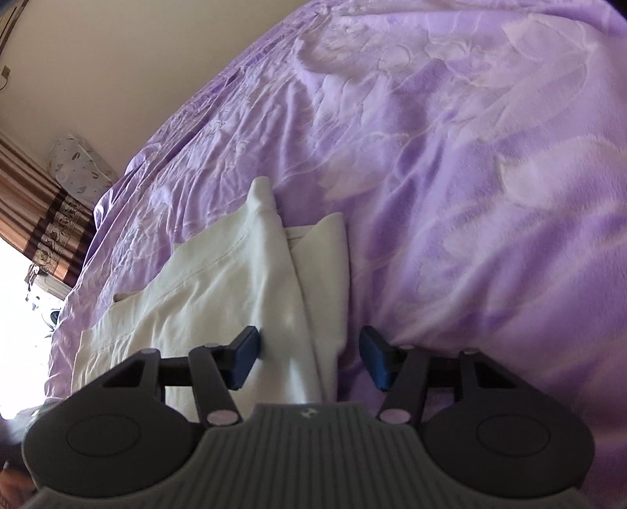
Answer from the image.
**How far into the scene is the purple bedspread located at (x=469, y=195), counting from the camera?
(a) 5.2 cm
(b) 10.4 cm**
(b) 10.4 cm

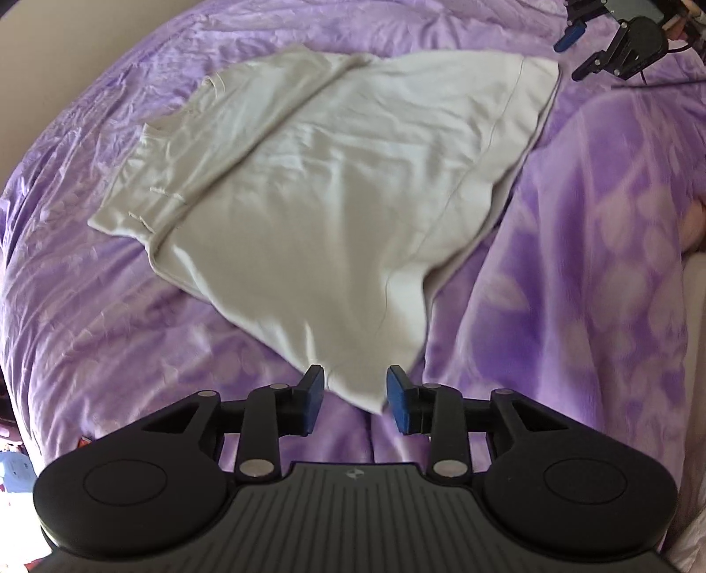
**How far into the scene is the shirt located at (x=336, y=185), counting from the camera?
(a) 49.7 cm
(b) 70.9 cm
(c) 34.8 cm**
(c) 34.8 cm

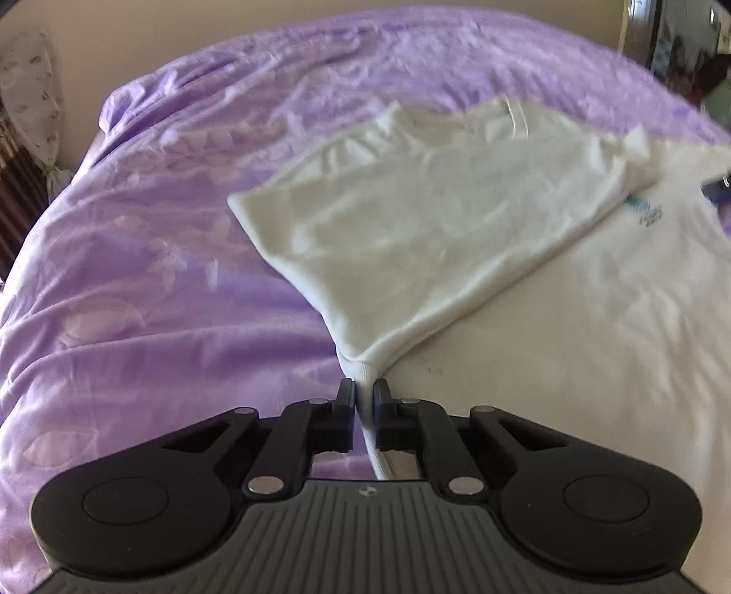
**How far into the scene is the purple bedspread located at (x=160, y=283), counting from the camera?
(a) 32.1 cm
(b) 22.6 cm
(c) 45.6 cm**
(b) 22.6 cm

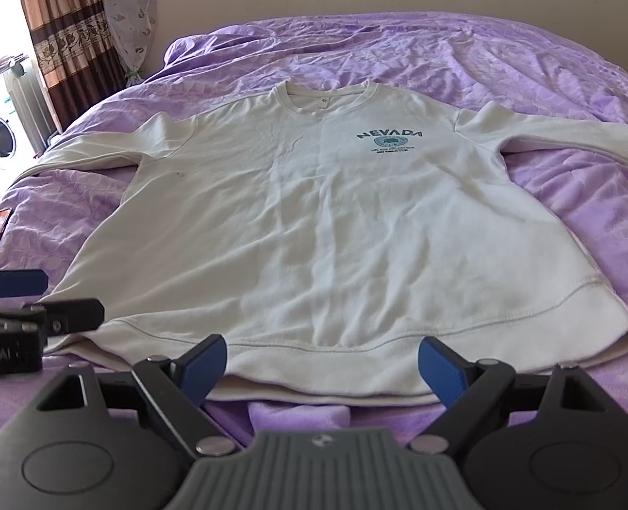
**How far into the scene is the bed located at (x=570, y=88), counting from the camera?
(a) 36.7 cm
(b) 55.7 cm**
(b) 55.7 cm

